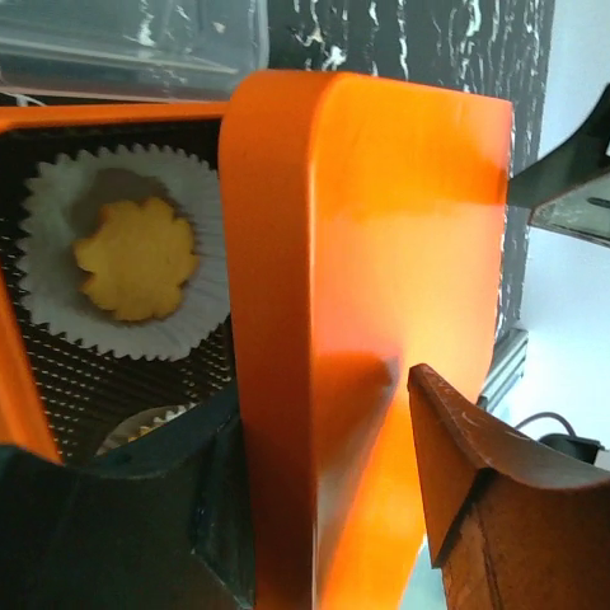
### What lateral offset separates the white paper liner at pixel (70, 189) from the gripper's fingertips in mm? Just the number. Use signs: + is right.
-81

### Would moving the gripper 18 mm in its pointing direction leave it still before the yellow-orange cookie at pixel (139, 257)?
Yep

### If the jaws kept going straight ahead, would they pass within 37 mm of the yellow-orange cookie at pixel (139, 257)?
Nope

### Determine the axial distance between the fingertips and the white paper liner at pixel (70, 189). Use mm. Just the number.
37

